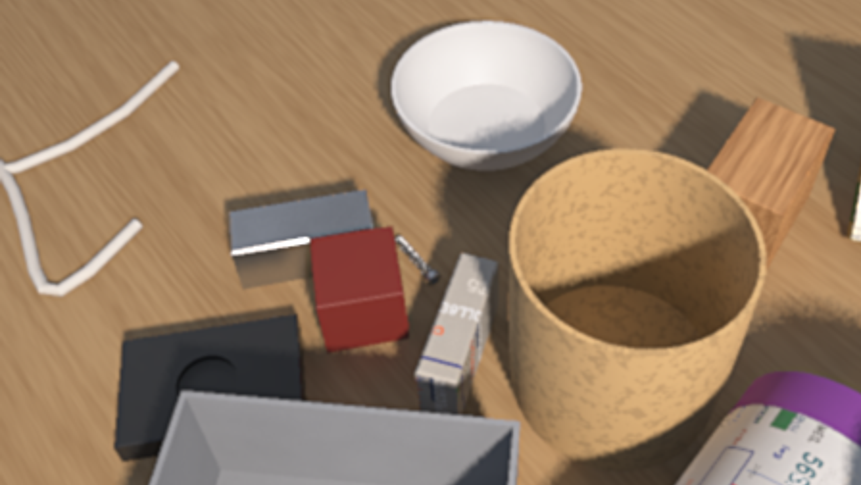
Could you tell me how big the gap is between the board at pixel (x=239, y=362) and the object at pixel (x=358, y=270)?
8 millimetres
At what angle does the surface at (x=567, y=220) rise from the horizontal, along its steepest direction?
89 deg
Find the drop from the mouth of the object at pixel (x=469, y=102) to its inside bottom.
25 millimetres
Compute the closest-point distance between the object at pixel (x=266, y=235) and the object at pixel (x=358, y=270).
4 millimetres
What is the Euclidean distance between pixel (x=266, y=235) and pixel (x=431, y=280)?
65 millimetres
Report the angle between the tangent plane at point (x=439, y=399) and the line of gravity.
0 deg
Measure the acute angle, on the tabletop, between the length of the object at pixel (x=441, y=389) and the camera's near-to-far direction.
22 deg
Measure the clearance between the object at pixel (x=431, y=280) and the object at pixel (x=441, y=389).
12 millimetres
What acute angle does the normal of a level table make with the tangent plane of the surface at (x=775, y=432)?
59 deg
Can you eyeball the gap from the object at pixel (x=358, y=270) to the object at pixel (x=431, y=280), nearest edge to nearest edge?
6 millimetres
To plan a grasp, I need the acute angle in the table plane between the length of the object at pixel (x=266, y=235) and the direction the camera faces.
83 deg
